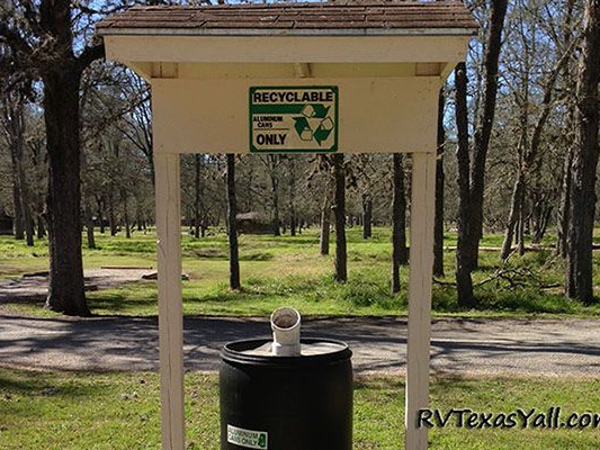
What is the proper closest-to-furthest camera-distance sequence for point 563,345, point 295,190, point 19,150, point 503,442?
1. point 503,442
2. point 563,345
3. point 19,150
4. point 295,190

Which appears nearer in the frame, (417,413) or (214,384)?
(417,413)

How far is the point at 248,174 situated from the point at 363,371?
149ft

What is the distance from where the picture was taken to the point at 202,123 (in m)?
3.68

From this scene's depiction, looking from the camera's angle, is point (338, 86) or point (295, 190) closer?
point (338, 86)

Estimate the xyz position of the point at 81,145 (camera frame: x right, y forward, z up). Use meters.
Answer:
(-5.22, 14.62, 1.90)

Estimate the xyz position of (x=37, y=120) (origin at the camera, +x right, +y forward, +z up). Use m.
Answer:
(-14.93, 34.78, 5.93)

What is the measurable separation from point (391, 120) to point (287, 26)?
82cm

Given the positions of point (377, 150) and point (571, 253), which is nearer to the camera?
point (377, 150)

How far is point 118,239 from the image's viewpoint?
48102 millimetres

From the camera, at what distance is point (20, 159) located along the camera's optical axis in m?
37.5

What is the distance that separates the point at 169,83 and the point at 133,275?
19.1 meters

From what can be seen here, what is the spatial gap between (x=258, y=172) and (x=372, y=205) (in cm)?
1079

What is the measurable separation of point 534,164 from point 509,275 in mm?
10344

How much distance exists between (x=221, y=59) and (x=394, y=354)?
593 cm

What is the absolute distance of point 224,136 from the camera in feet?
12.1

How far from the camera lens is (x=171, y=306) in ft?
12.5

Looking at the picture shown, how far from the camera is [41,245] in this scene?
36.7m

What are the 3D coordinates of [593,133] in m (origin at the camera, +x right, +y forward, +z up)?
(6.27, 13.14, 1.96)

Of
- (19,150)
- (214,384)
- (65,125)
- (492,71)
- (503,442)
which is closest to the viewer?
(503,442)

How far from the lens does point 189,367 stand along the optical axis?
7622 mm

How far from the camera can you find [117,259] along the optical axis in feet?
94.2

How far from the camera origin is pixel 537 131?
21.2 m
